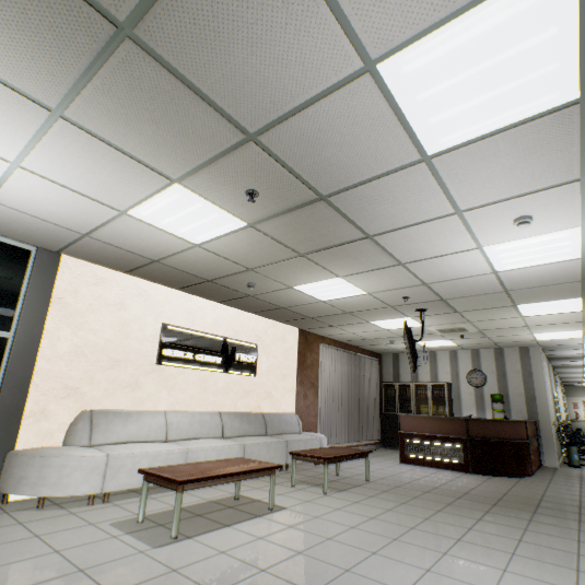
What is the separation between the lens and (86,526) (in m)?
3.54

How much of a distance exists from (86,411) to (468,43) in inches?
230

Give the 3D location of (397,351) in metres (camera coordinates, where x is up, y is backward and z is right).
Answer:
(-2.13, -12.48, 3.76)

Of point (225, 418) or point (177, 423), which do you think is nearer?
point (177, 423)

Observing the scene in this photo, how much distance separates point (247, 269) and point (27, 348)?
124 inches

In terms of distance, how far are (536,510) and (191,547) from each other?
4.89 meters

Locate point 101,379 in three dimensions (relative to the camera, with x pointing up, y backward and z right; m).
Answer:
(-1.35, -5.33, -2.95)

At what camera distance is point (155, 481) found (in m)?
3.71

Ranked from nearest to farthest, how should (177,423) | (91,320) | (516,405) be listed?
(91,320), (177,423), (516,405)

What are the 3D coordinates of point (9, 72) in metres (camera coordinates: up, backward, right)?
(1.41, -2.30, -1.82)

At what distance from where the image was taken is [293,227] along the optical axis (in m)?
4.10

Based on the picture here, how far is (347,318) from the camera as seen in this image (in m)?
8.17

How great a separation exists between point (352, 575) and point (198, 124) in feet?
12.3

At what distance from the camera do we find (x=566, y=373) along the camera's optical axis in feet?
53.9

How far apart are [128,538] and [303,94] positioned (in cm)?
414

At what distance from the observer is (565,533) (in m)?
4.04

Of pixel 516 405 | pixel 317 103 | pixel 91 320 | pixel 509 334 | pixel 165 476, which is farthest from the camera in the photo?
pixel 516 405

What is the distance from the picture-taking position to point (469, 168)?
2987 millimetres

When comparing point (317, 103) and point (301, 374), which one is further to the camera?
point (301, 374)

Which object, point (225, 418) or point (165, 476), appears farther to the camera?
point (225, 418)

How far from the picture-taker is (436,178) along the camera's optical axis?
3.15m

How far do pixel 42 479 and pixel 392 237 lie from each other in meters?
5.02

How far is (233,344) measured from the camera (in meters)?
7.48
